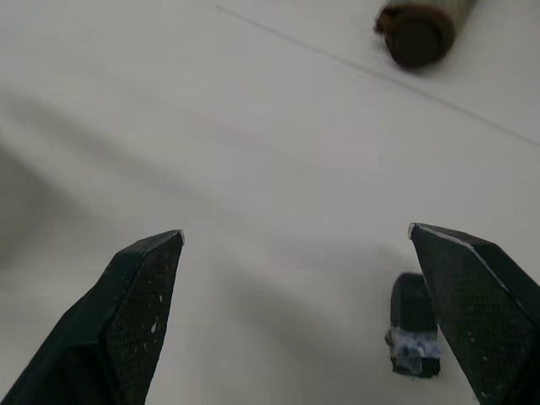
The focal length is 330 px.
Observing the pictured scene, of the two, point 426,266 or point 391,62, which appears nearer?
point 426,266

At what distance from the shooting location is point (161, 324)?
0.267ft

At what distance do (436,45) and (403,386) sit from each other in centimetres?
17.8

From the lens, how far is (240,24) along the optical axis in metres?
0.224

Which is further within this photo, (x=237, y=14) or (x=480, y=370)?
(x=237, y=14)

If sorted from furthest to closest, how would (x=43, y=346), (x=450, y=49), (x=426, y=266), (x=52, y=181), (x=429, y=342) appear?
(x=450, y=49) → (x=52, y=181) → (x=429, y=342) → (x=426, y=266) → (x=43, y=346)

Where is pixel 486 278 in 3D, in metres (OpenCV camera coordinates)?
(0.044, 0.015, 0.067)

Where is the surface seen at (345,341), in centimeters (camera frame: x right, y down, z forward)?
(3.0, 5.2, 12.6)

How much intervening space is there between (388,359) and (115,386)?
0.331 feet

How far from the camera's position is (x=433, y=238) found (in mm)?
88

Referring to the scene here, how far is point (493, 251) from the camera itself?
7.1 cm

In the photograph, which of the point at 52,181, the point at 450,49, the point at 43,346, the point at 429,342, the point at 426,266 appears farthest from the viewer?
the point at 450,49

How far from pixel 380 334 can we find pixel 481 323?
0.065m

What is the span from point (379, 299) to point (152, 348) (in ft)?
0.302

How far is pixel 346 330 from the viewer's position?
128mm

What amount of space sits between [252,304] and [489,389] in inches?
3.02

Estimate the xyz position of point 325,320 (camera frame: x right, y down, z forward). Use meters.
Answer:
(0.022, 0.045, 0.129)

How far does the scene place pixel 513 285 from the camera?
0.062m

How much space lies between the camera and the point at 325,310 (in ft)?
0.429

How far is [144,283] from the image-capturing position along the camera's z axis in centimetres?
7.2

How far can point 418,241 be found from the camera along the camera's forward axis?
0.317ft

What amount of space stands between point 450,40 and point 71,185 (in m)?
0.219

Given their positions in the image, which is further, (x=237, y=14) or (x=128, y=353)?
(x=237, y=14)
